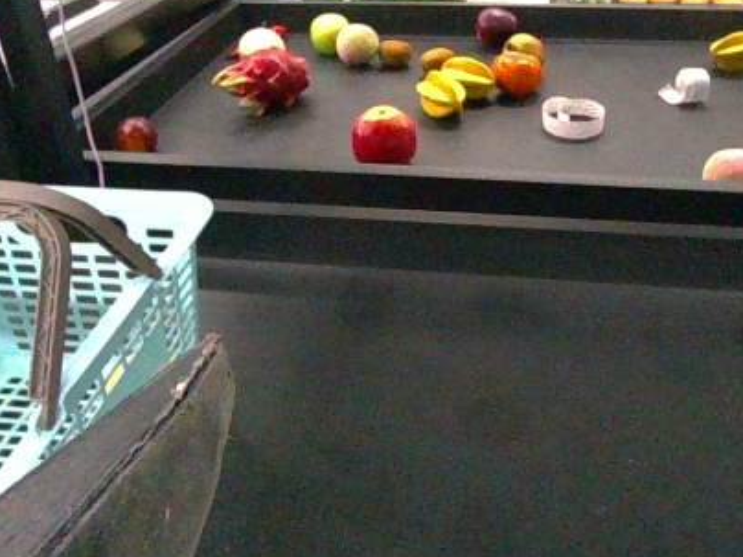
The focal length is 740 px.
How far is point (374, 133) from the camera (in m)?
1.042
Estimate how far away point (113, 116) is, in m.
1.142
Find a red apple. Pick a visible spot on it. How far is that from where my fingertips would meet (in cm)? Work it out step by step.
Where the fingertips would meet: pixel (510, 353), depth ~ 10.0 cm
Red apple: pixel (385, 129), depth ~ 104.5 cm
Forward = object depth - fingertip depth = 104.5 - 10.0 = 94.5 cm
Right of the fingertips ~ -10.4 cm
Down from the fingertips ~ -10.8 cm
Distance = sqrt(forward**2 + right**2 + down**2) = sqrt(94.5**2 + (-10.4)**2 + (-10.8)**2) = 95.7 cm
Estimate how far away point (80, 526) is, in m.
0.067
